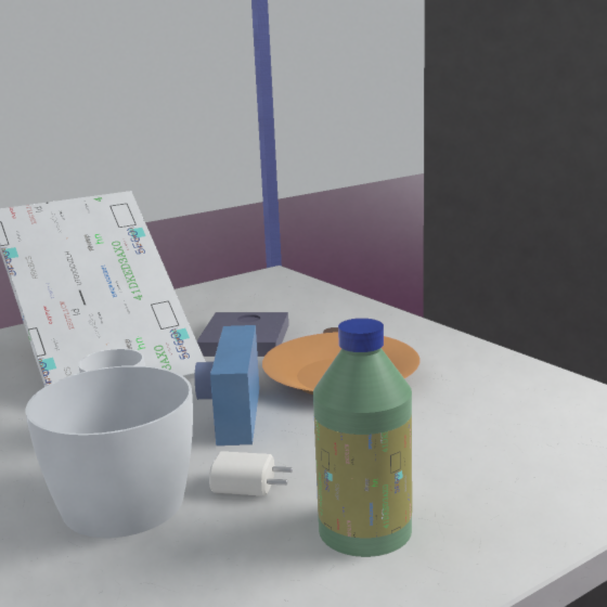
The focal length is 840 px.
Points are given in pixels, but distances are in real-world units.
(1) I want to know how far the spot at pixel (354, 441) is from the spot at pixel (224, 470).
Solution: 14.3 centimetres.
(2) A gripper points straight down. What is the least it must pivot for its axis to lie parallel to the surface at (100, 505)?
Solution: 11°.
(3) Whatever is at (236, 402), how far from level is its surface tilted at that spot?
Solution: 90°.
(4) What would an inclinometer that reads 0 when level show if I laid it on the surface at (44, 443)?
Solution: 87°.
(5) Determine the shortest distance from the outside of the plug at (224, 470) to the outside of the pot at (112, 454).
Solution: 1.6 centimetres.
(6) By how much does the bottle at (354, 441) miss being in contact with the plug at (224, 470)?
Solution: 3.9 centimetres.
